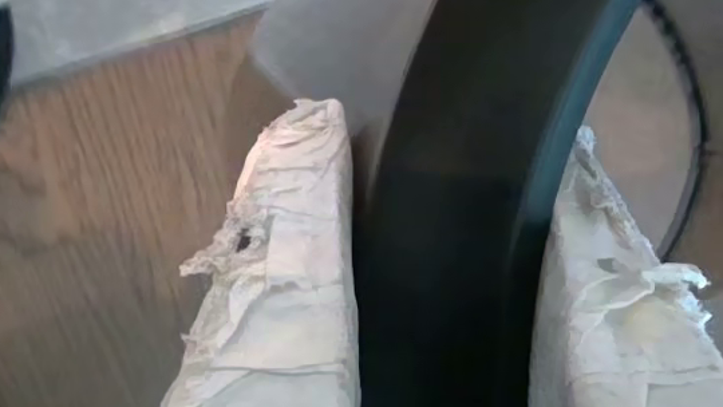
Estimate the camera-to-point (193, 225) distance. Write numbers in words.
Seven hundred twenty-one millimetres

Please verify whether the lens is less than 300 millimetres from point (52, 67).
Nope

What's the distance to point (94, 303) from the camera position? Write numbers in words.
Seven hundred three millimetres

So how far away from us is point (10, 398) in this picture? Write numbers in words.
Six hundred eighty-nine millimetres

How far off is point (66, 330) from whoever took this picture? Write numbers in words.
Six hundred ninety-eight millimetres

